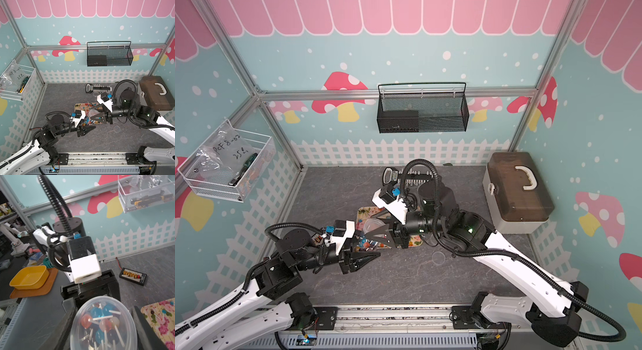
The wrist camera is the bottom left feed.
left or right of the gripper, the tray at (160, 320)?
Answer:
Right.
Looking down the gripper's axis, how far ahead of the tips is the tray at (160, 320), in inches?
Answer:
7.7 in.
